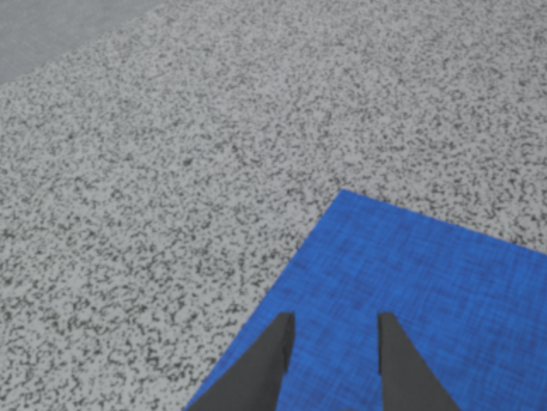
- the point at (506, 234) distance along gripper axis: 29.0 centimeters
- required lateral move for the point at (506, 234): Right
